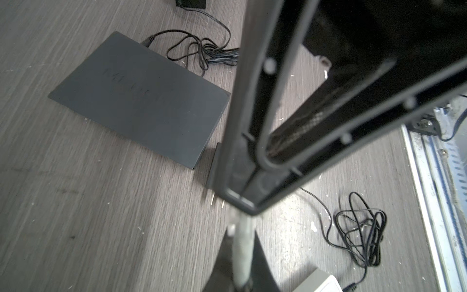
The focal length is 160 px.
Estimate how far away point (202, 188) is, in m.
0.194
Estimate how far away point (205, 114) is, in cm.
19.7
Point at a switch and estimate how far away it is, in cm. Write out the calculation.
Position in the image: (139, 101)
Edges: (81, 63), (211, 134)
Span in pixels = sqrt((211 - 81)^2 + (134 - 63)^2) = 148 px
True span ≈ 16.1 cm
Distance from the camera = focal length * true span / span in pixels = 160 * 16.1 / 148 = 17.4 cm
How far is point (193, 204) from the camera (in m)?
0.187
